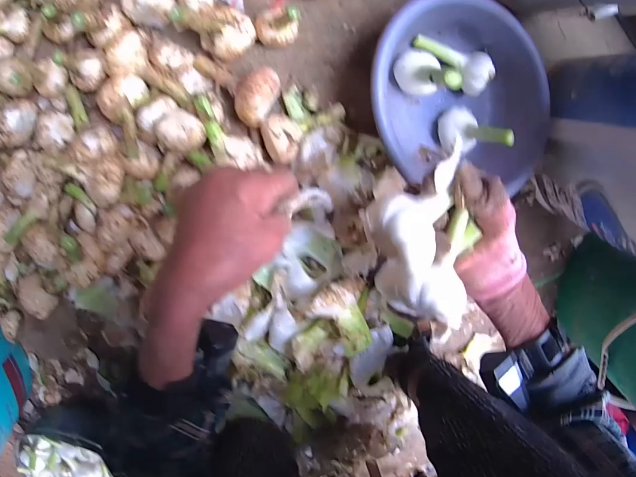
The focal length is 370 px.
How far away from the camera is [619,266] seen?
46.0 cm

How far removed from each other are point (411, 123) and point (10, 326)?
0.59 m

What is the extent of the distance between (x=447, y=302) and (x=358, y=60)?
0.33 m

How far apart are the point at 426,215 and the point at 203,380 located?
0.21 metres

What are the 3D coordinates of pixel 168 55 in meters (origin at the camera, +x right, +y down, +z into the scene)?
(-0.139, -0.176, 0.298)

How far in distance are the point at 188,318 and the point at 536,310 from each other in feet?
0.95

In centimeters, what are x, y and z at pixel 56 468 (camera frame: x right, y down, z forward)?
(-41.8, 38.2, 39.4)

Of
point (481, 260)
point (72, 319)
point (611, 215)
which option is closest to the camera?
point (481, 260)

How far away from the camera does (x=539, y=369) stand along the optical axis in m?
0.28

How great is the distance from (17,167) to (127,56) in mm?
175

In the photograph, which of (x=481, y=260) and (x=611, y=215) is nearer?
(x=481, y=260)

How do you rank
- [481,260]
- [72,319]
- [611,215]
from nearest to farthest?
[481,260] < [611,215] < [72,319]

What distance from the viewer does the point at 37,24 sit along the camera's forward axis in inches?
10.58

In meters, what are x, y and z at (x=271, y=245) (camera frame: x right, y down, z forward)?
(-0.029, 0.004, 0.228)

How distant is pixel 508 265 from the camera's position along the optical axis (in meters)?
0.28

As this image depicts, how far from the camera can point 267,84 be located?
0.32 m

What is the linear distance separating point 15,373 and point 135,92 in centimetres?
43.2

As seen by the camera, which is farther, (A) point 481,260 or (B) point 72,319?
(B) point 72,319

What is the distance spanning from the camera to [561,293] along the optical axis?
0.57 metres

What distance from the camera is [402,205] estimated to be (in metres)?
0.23

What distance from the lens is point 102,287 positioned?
14.53 inches

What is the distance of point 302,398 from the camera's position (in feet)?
1.17
